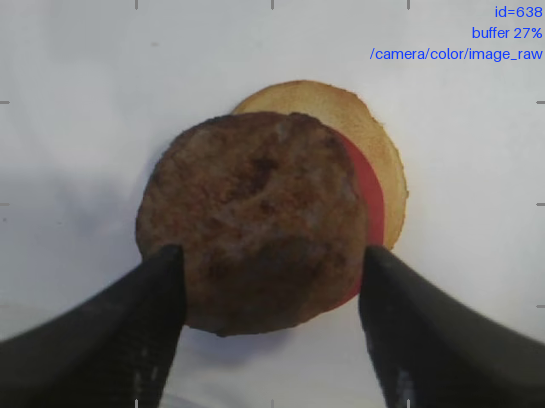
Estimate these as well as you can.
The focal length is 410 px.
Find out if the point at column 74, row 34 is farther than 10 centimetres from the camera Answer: yes
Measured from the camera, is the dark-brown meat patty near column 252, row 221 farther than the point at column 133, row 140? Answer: no
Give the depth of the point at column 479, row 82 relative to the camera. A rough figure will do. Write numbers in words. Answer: nineteen centimetres
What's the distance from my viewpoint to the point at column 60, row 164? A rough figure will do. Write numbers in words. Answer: nineteen centimetres
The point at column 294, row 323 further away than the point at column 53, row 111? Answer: no
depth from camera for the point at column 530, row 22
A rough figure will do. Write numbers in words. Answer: nineteen centimetres
